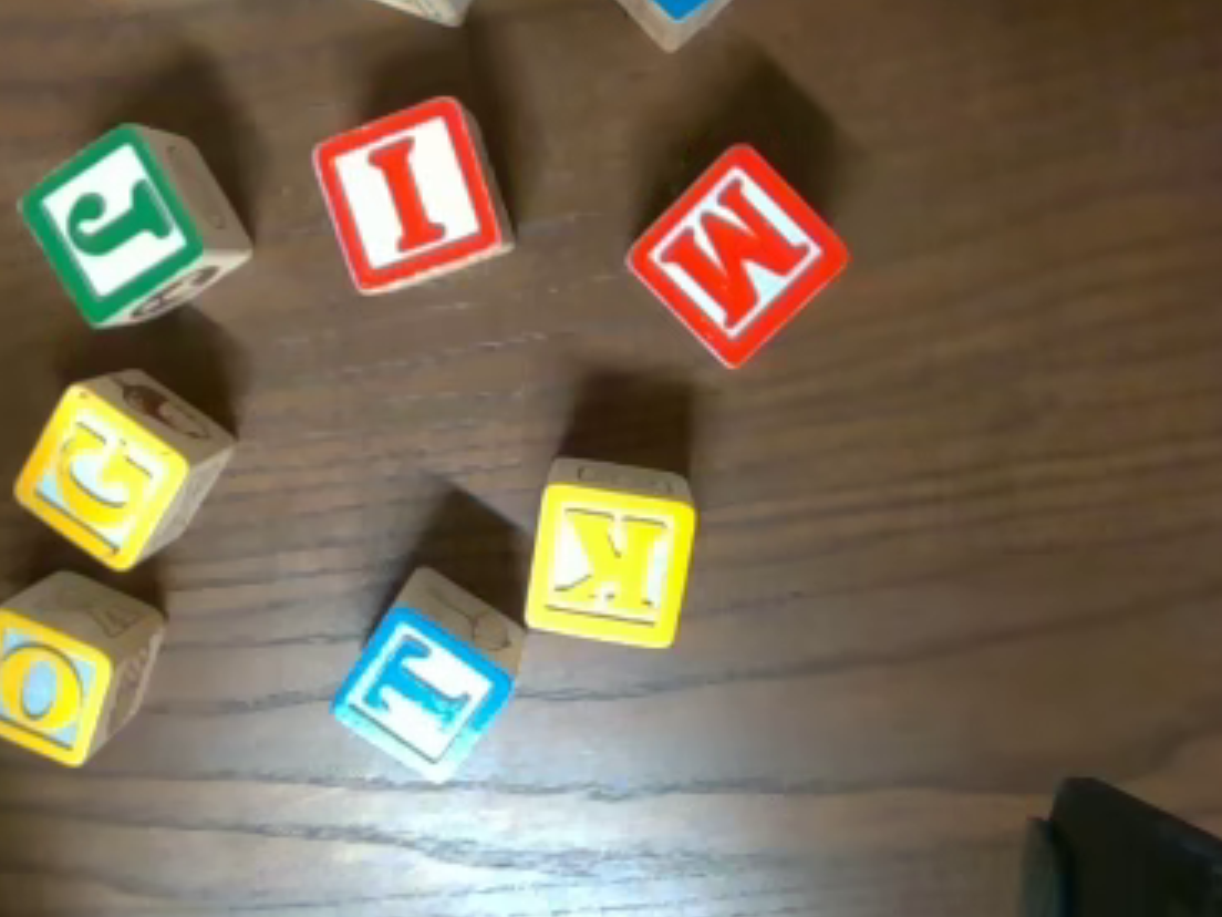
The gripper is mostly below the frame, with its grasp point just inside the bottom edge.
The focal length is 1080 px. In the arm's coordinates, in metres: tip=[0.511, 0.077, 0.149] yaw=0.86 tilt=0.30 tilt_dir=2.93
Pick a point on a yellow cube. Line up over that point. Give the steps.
Yellow cube: pixel (619, 516)
Spot straight below the gripper: (548, 581)
Gap right in the picture ≈ 0.013 m
Gap up in the picture ≈ 0.014 m
Picture right, in the arm's axes = (cos(yaw), sin(yaw)) = (cos(0.86), sin(0.86)) = (0.652, 0.758)
Picture up, in the arm's axes = (-sin(yaw), cos(yaw)) = (-0.758, 0.652)
Move = gap right · picture right + gap up · picture up = 0.013 · (0.652, 0.758) + 0.014 · (-0.758, 0.652) = (-0.002, 0.019) m
Goal = tip + move = (0.511, 0.077) + (-0.002, 0.019) = (0.509, 0.096) m
Length of the move = √((-0.002)² + 0.019²) = 0.019 m
Lined up before moving (within 0.02 m)? 0.019 < 0.02, so yes
